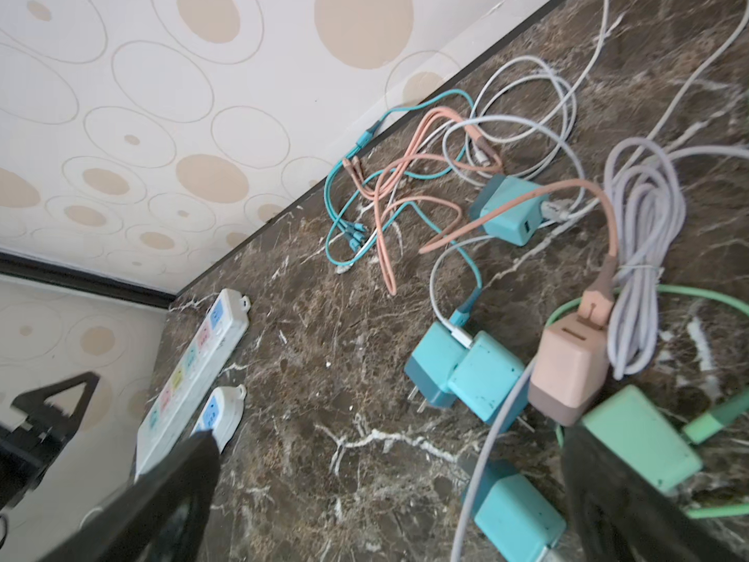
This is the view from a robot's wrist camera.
> If every pixel's x were replaced by width minus x, which side would the green plug at <638, 438> land on, right or left?
Left
> Starting at the middle of the photo, does the path to the green plug at <638, 438> head away from or towards the left border?
Away from
